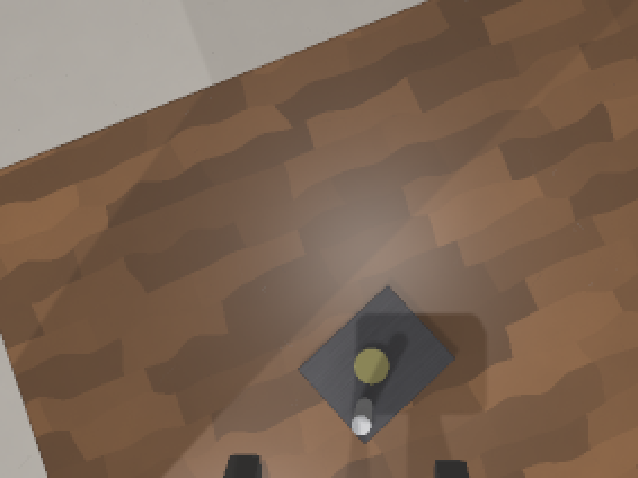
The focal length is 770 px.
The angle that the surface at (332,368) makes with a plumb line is 90 deg.
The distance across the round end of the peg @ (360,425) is 10 mm.
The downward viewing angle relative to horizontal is 84 deg.
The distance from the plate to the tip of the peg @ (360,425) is 68 mm.
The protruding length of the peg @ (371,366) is 7 mm.
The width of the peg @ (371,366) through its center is 21 mm.
